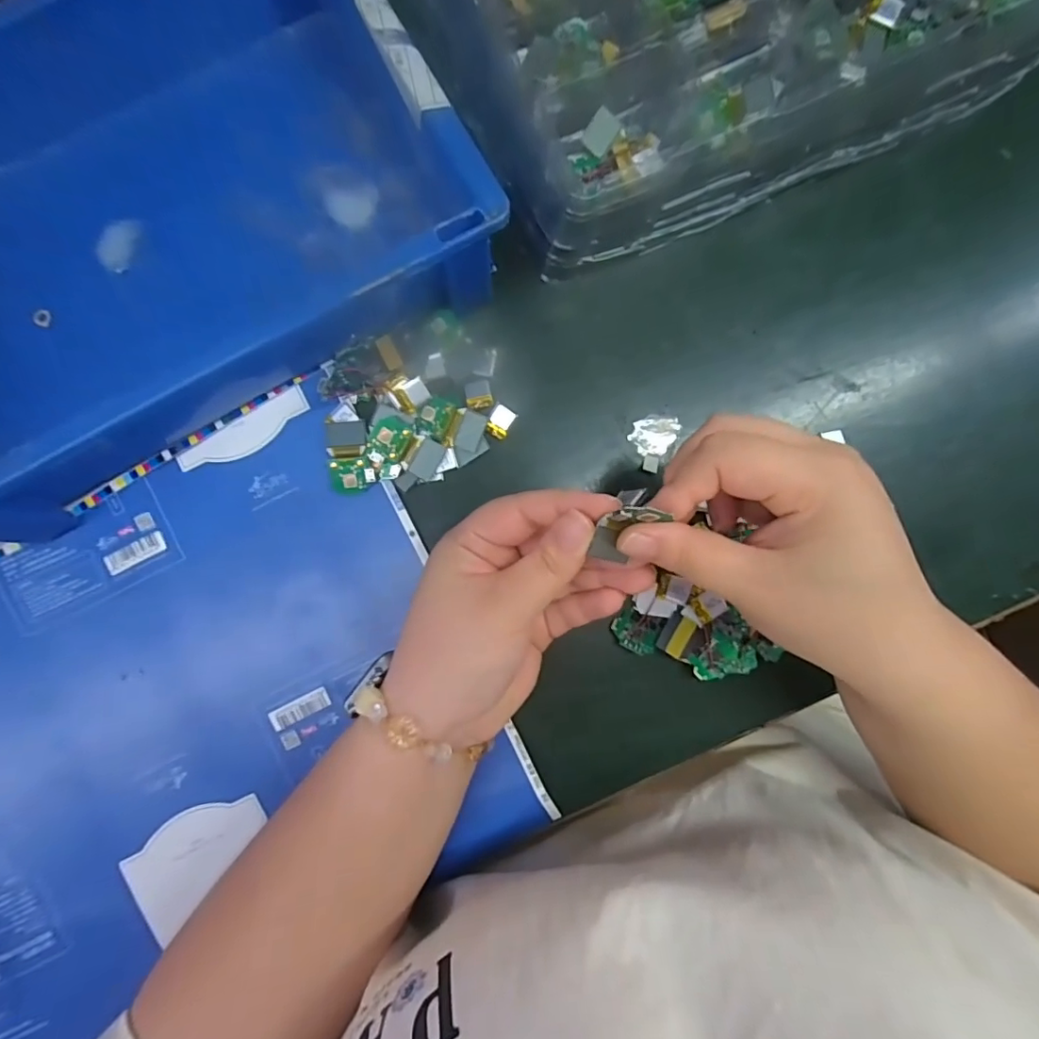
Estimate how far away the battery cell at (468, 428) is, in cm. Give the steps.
Opposite edges: (477, 412), (463, 451)
Physical span ~ 2.3 cm
Apparent span = sqrt((477 - 463)**2 + (451 - 412)**2) = 41 px
Focal length ~ 540 px
Depth = focal length * physical span / apparent span = 540 * 2.3 / 41 = 30.3 cm
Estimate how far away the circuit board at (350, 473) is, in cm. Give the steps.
Opposite edges: (329, 476), (376, 476)
Physical span ~ 2.6 cm
Apparent span = 376 - 329 = 47 px
Depth = focal length * physical span / apparent span = 540 * 2.6 / 47 = 29.9 cm
